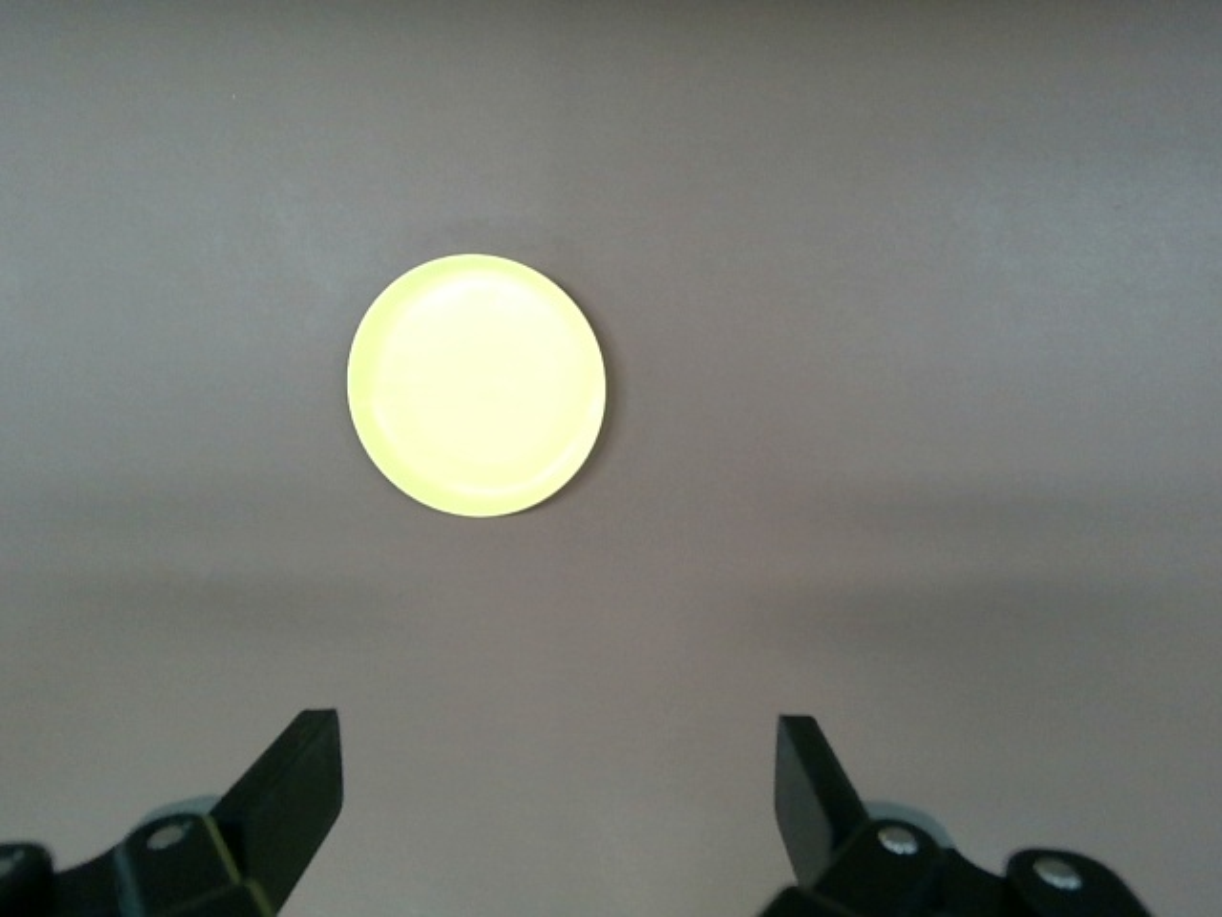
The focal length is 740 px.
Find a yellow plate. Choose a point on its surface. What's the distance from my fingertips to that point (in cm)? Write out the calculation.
Where the fingertips would meet: pixel (567, 730), depth ≈ 16.4 cm
Yellow plate: pixel (478, 377), depth ≈ 53.5 cm
Forward = object depth - fingertip depth = 53.5 - 16.4 = 37.1 cm
Right of the fingertips ≈ -8.9 cm
Down from the fingertips ≈ -12.1 cm
Distance = sqrt(forward^2 + right^2 + down^2) = sqrt(37.1^2 + (-8.9)^2 + (-12.1)^2) = 40.0 cm
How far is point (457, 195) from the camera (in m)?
0.523
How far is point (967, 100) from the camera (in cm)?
49.3
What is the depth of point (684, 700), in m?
0.559
